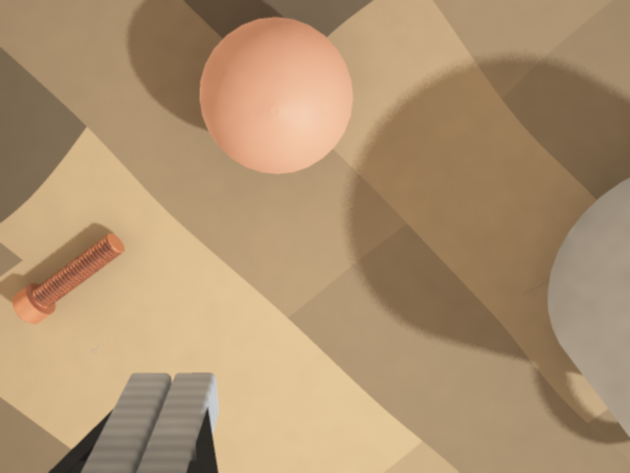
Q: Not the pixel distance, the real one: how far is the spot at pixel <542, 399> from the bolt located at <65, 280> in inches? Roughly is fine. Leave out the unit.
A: 7
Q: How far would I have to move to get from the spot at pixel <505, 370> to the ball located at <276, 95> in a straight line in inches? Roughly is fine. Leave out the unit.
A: 6
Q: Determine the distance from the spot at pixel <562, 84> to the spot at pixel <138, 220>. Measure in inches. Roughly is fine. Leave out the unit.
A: 6
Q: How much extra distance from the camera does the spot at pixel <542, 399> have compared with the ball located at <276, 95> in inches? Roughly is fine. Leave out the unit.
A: 3
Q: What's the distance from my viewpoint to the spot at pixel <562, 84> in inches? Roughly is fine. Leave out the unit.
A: 8
